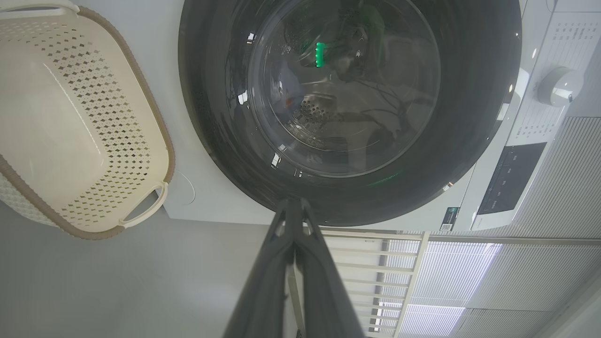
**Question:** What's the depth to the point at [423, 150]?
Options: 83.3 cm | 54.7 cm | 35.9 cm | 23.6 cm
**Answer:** 35.9 cm

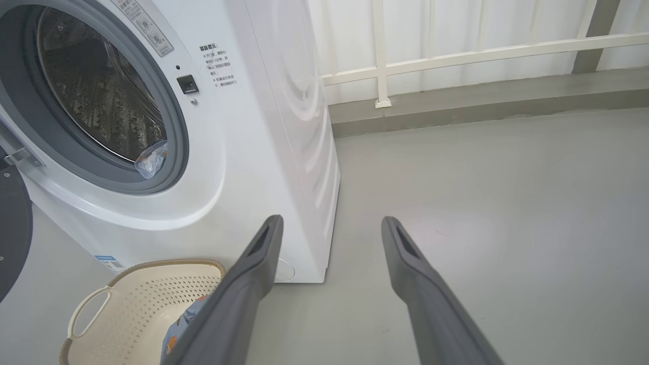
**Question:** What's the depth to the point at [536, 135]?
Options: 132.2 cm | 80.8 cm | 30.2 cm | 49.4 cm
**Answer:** 80.8 cm

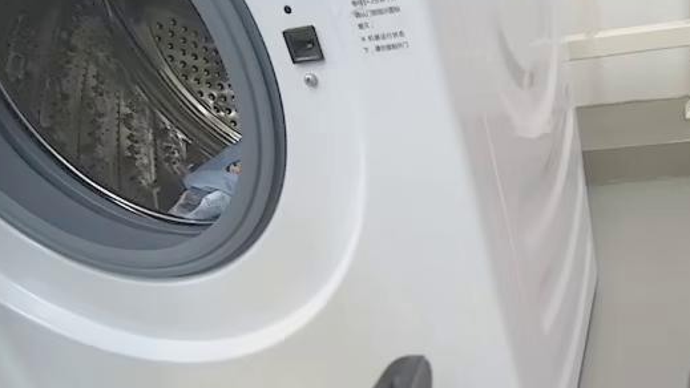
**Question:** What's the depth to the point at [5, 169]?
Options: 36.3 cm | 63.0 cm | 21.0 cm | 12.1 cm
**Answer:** 63.0 cm

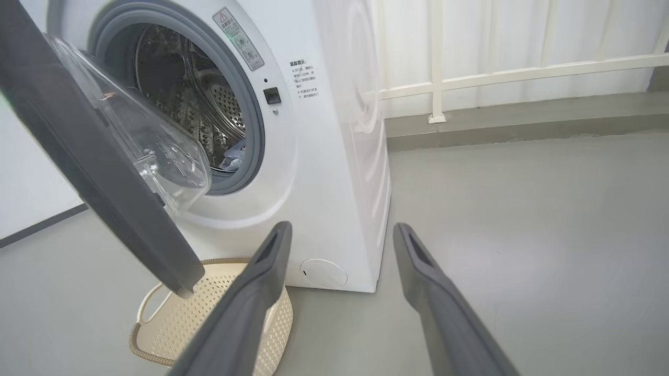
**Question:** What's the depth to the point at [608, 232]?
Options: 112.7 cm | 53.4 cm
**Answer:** 53.4 cm

